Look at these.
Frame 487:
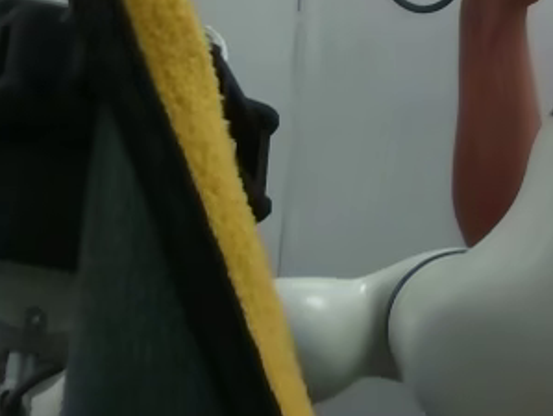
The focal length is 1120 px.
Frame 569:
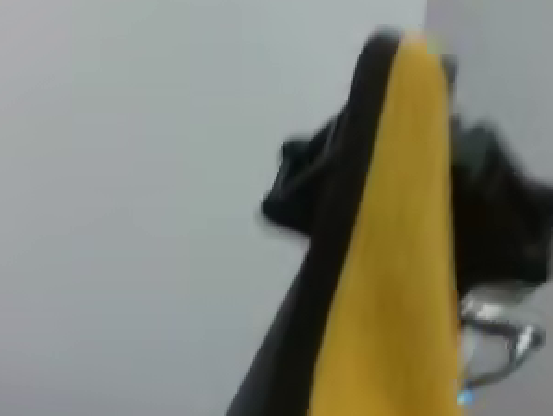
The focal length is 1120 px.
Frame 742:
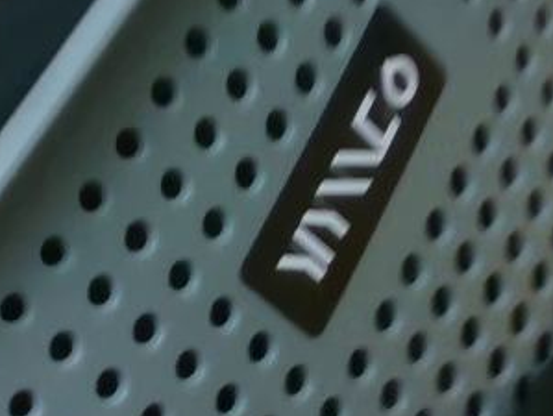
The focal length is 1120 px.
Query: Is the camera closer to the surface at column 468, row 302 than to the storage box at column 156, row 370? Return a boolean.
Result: False
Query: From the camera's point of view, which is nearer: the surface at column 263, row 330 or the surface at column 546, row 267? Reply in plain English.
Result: Of the surface at column 263, row 330 and the surface at column 546, row 267, the lower depth value goes to the surface at column 263, row 330.
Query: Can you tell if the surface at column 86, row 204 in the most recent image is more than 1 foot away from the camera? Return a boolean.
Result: False
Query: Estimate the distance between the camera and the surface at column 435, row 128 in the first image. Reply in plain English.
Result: The distance from the camera to the surface at column 435, row 128 in the first image is 4.6 feet.
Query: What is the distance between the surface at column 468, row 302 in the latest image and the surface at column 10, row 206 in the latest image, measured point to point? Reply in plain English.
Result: The surface at column 468, row 302 in the latest image and the surface at column 10, row 206 in the latest image sit about 0.3 feet from each other.
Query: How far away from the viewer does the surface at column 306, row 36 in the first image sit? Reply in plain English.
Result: Relative to the camera, the surface at column 306, row 36 in the first image sits at a depth of 4.7 feet.
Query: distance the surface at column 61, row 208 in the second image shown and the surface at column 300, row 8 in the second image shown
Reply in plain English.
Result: The distance separating the surface at column 61, row 208 in the second image shown and the surface at column 300, row 8 in the second image shown is roughly 0.9 feet.
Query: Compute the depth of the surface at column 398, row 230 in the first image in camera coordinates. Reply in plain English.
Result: The distance from the camera to the surface at column 398, row 230 in the first image is 4.5 feet.
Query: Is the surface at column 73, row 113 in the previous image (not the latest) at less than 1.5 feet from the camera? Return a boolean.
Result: False
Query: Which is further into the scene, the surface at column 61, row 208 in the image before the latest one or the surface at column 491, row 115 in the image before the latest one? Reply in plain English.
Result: Depth comparison of the surface at column 61, row 208 in the image before the latest one and the surface at column 491, row 115 in the image before the latest one: the farther is the surface at column 491, row 115 in the image before the latest one.
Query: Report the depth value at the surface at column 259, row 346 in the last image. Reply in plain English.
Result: The surface at column 259, row 346 in the last image sits 0.6 feet from the camera.
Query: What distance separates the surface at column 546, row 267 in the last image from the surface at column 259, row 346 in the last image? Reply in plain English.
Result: The distance of the surface at column 546, row 267 in the last image from the surface at column 259, row 346 in the last image is about 0.2 feet.
